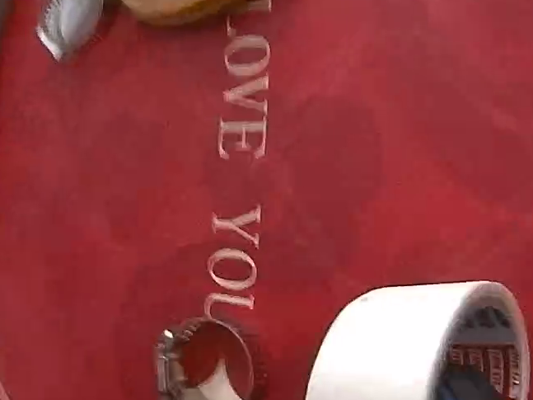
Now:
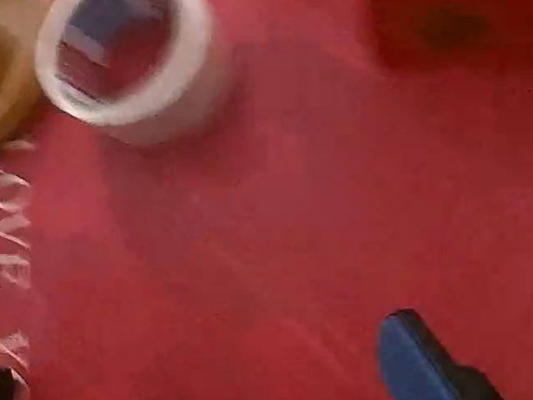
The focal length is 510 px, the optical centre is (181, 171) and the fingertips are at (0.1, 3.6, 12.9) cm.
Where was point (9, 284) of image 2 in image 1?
[243, 153]
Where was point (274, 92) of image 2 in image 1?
out of view
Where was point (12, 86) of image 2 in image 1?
out of view
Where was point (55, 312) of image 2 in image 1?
[297, 183]
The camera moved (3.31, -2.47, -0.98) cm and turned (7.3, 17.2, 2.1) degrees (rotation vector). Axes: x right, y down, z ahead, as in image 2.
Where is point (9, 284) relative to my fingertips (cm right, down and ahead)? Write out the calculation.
Same point in image 1: (243, 153)
Lens distortion: too large to triangulate
Depth: about 17.6 cm
Right of the camera: about -6.3 cm
Down from the camera: about 4.1 cm
From the fingertips = (right, down, depth) - fingertips = (-6.3, 4.1, 17.6) - (0.1, 3.6, 12.9) = (-6.4, 0.5, 4.7) cm
Would closing now pinch that exact spot? no
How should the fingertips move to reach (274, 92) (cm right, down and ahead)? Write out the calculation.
Same point in image 1: out of view, so can't triangulate
Depth: about 15.3 cm
Right of the camera = (x - centre x) * depth / focal length = (274 - 181) * 15.3 / 510 = 2.8 cm
Down from the camera = (y - centre y) * depth / focal length = (92 - 171) * 15.3 / 510 = -2.4 cm
From the fingertips = (right, down, depth) - fingertips = (2.8, -2.4, 15.3) - (0.1, 3.6, 12.9) = (2.7, -6.0, 2.4) cm
Would closing now pinch that exact spot? no
